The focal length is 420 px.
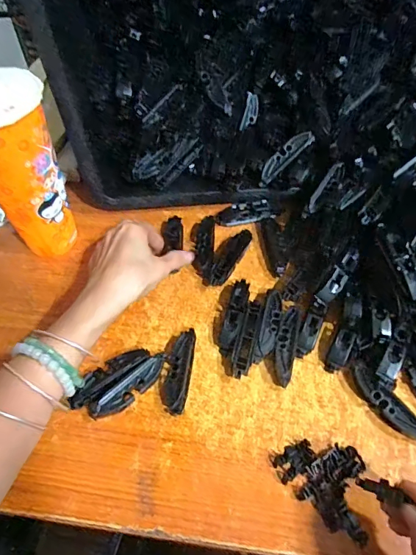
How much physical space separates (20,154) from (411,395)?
15.73 inches

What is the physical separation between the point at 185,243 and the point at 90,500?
0.891 ft

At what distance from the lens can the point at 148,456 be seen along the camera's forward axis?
13.88 inches

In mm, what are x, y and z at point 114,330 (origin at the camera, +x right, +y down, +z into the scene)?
(-94, 53, 422)

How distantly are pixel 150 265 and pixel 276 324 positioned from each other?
5.21 inches

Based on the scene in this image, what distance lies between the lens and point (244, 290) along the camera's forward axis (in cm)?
43.0

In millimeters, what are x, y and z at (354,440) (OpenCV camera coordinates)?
(123, 137, 355)

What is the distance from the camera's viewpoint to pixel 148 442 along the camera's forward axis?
1.180ft

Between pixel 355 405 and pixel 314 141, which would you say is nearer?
pixel 355 405

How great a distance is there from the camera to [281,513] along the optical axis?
1.072 ft

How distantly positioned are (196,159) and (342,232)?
192 mm

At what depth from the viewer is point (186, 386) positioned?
0.375m

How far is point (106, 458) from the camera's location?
13.87 inches

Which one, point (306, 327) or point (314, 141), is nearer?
point (306, 327)

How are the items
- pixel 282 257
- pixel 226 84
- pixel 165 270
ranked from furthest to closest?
pixel 226 84 → pixel 282 257 → pixel 165 270

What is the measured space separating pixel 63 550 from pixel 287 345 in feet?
2.382

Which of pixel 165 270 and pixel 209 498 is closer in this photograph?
pixel 209 498

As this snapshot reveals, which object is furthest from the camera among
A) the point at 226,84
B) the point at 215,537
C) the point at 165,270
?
the point at 226,84

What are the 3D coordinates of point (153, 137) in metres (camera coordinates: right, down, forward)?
(-0.059, -0.152, 0.457)

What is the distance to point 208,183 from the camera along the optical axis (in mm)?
516

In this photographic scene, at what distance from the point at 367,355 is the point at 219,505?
0.184 m

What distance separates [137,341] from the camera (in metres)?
0.415

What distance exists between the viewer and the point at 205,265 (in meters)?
0.449
